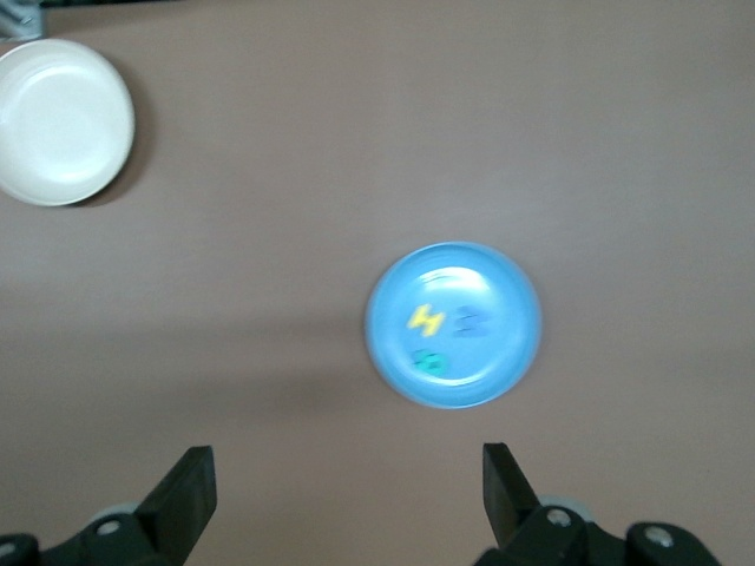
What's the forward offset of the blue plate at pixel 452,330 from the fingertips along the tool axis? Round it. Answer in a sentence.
Counting only the direction the gripper points, the blue plate at pixel 452,330 is ahead of the jaw tips by 39 centimetres.
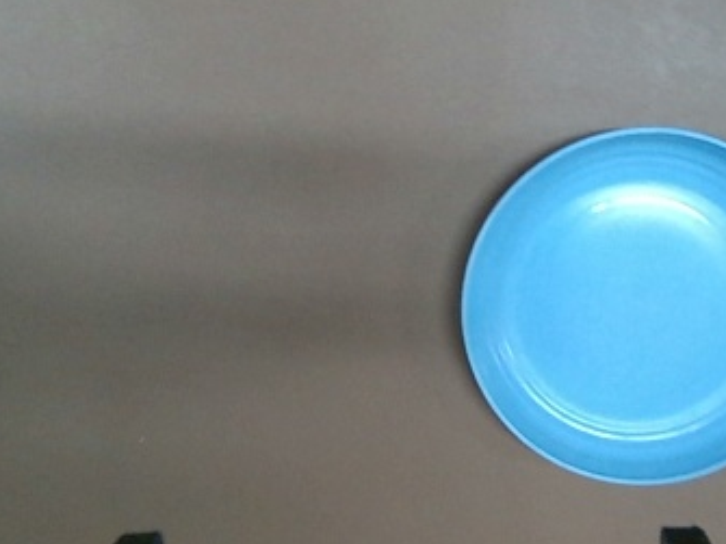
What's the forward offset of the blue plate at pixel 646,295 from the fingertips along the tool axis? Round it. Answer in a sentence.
Counting only the direction the gripper points, the blue plate at pixel 646,295 is ahead of the jaw tips by 30 centimetres.
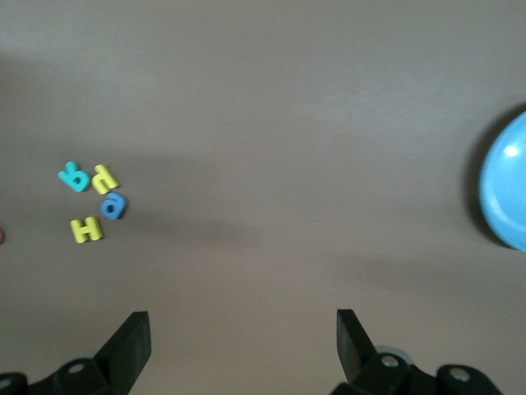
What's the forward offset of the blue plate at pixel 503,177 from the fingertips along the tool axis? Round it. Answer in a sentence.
Counting only the direction the gripper points, the blue plate at pixel 503,177 is ahead of the jaw tips by 24 centimetres.
